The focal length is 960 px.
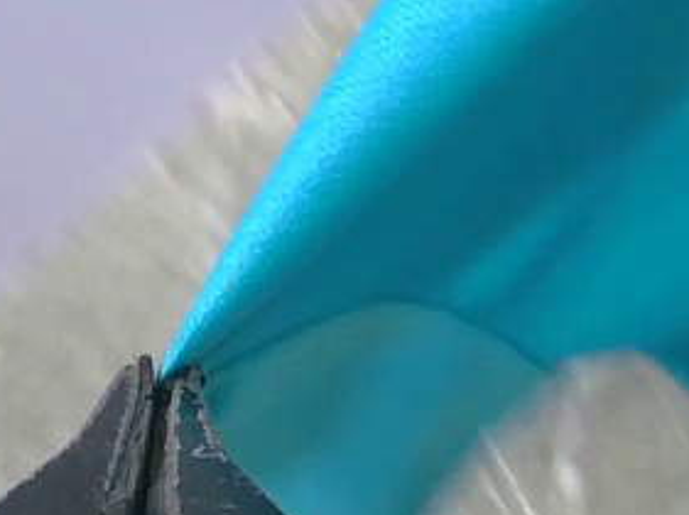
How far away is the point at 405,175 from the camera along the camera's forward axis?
0.15m

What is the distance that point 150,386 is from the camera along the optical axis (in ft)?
0.43

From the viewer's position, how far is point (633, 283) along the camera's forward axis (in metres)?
0.24

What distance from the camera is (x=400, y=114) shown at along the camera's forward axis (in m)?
0.14

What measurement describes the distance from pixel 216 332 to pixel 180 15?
25.98 inches

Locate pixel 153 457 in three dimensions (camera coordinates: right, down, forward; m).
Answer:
(-0.022, 0.023, 0.107)

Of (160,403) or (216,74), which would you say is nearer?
(160,403)

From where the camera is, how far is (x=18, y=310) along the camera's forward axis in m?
0.77

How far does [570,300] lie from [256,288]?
0.12 m

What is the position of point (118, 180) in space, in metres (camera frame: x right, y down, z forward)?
(-0.194, -0.066, 0.807)

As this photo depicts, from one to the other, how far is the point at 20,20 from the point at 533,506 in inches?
18.69

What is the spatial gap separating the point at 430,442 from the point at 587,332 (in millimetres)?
51

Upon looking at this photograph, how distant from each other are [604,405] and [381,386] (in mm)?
387

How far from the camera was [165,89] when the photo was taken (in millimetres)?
786

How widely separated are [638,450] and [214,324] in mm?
448

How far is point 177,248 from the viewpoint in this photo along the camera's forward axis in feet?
2.43

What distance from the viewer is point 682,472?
526 mm

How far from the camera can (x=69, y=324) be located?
0.74 meters

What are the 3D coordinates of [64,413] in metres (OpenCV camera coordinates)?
(-0.209, 0.116, 0.693)
